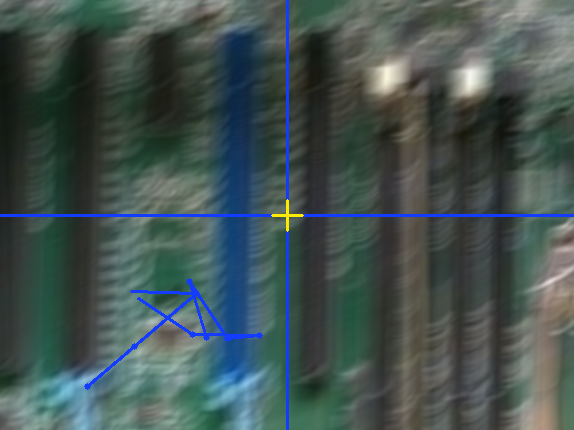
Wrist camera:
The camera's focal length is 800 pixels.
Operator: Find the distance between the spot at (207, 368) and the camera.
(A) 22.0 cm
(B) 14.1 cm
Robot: A
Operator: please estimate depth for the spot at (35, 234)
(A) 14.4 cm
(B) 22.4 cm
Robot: B
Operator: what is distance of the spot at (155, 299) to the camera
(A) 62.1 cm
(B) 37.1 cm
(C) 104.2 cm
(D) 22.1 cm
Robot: D
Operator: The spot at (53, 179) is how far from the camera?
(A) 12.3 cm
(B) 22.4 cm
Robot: B
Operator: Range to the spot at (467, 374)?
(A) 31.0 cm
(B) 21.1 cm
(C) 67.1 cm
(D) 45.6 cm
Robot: B
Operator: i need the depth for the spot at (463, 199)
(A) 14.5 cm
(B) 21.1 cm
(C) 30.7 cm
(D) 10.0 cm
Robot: B
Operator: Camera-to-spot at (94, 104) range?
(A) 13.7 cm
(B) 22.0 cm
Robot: B
